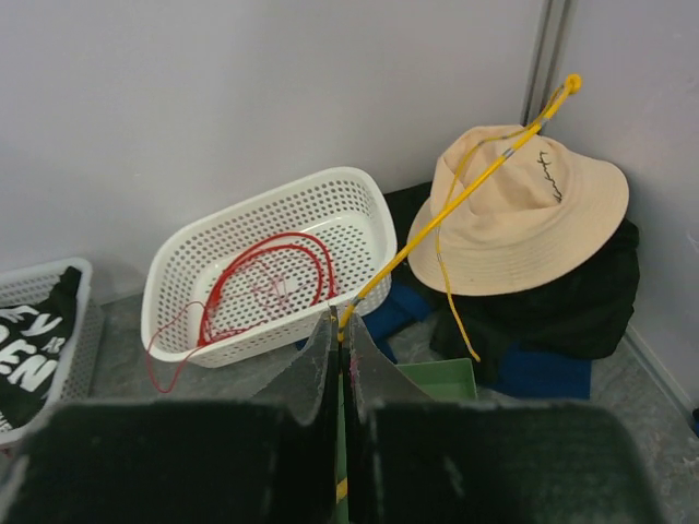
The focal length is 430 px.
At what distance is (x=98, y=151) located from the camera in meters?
0.55

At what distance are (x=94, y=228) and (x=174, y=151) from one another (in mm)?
184

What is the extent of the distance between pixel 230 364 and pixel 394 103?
437 millimetres

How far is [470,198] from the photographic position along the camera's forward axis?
54.0 cm

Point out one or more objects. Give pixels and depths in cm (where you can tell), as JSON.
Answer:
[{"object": "yellow cable", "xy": [436, 223]}, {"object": "hat", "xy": [535, 219], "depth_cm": 48.0}]

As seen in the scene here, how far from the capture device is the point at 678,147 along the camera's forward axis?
43.9 cm

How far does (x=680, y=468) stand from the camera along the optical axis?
1.478 ft

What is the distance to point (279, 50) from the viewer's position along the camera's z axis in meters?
0.51

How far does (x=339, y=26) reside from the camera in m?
0.51

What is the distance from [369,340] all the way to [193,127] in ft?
1.73

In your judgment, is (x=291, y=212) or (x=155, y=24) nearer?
(x=155, y=24)

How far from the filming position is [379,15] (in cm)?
51.0

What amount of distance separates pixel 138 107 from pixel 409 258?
0.39m

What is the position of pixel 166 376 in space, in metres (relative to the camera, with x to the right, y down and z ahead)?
(-0.259, 0.162, 0.607)

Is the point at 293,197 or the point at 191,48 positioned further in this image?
the point at 293,197

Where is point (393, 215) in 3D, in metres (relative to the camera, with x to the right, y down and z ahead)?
(0.075, -0.076, 0.690)

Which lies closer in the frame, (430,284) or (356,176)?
(430,284)

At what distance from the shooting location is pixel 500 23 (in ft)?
1.81
